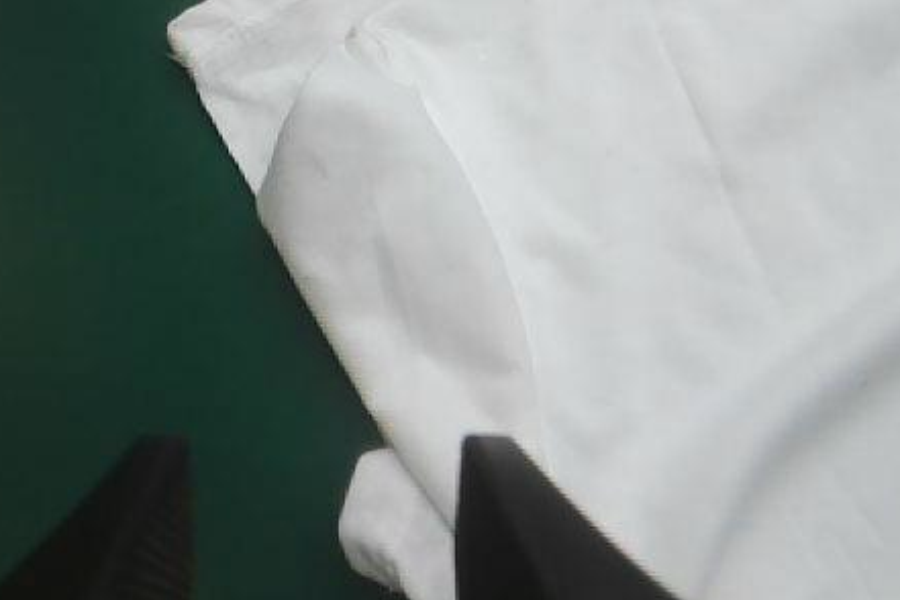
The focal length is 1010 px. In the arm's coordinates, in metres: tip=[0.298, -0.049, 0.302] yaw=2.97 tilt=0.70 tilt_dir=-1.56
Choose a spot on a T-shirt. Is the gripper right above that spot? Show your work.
T-shirt: at (633, 192)
Going straight down, the gripper lands at: (427, 544)
Offset right in the image: about 0.075 m
Offset up in the image: about 0.113 m
Image right, in the arm's axes = (cos(yaw), sin(yaw)) = (cos(2.97), sin(2.97)) = (-0.985, 0.171)
Image up, in the arm's axes = (-sin(yaw), cos(yaw)) = (-0.171, -0.985)
Move = offset right * image right + offset up * image up = 0.075 * (-0.985, 0.171) + 0.113 * (-0.171, -0.985) = (-0.093, -0.098) m
Target = tip + move = (0.298, -0.049) + (-0.093, -0.098) = (0.205, -0.147) m
Length of the move = sqrt((-0.093)^2 + (-0.098)^2) = 0.135 m
Lined up (within 0.02 m)? 0.135 >= 0.02, so no
